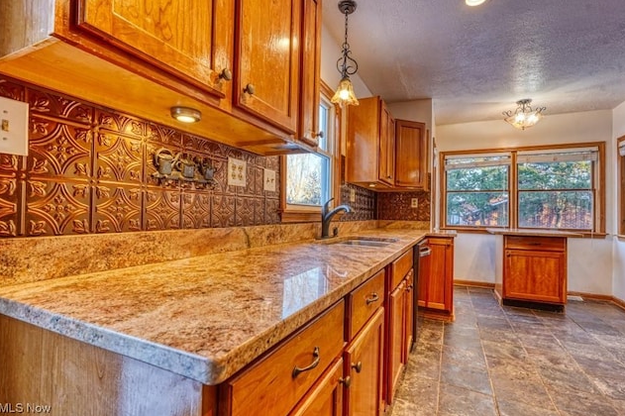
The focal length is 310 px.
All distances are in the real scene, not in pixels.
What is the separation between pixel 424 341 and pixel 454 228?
8.56ft

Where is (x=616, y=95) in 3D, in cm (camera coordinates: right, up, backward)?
(341, 126, -350)

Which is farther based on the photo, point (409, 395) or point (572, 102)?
point (572, 102)

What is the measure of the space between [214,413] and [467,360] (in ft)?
7.61

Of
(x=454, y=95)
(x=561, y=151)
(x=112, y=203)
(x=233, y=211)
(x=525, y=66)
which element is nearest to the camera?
(x=112, y=203)

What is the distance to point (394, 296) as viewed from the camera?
59.6 inches

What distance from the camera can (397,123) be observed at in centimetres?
337

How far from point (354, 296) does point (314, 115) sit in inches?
31.3

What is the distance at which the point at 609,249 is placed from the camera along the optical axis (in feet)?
13.0

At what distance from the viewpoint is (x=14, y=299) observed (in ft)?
1.91

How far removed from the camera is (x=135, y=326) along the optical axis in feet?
1.55

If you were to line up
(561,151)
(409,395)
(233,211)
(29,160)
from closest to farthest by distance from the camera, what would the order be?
(29,160) < (233,211) < (409,395) < (561,151)

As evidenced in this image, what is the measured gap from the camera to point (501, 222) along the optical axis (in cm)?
451

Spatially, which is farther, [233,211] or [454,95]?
[454,95]

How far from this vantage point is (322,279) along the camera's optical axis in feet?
2.79

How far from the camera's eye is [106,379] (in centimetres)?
48

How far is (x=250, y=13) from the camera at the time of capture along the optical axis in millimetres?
923

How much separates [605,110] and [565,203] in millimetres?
1256

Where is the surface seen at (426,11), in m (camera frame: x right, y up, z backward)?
(0.76, 1.31, -2.08)

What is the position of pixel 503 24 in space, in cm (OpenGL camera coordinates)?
(134, 129, -220)

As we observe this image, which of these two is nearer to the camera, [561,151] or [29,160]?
[29,160]

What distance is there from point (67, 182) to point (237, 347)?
678mm

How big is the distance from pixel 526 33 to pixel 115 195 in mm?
2846
